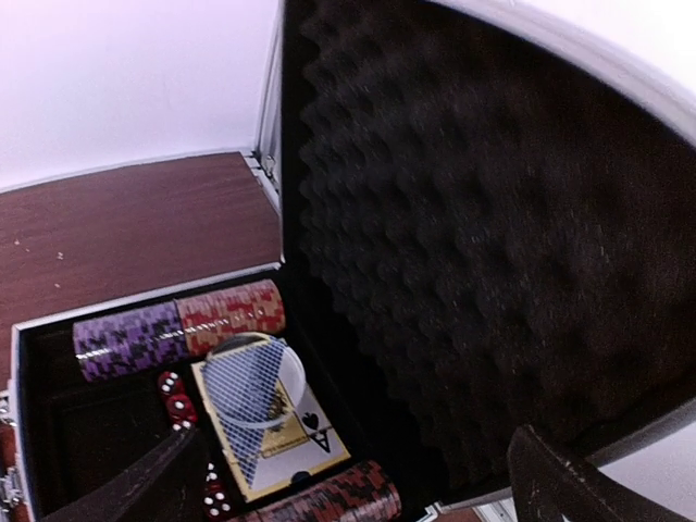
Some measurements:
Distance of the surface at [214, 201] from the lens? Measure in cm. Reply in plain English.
35.7cm.
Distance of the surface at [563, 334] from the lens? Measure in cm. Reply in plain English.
8.9cm.
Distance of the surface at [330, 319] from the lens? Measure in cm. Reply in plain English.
23.5cm.
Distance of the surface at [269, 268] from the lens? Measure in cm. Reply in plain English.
26.5cm.
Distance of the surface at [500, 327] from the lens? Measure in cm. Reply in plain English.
11.1cm.
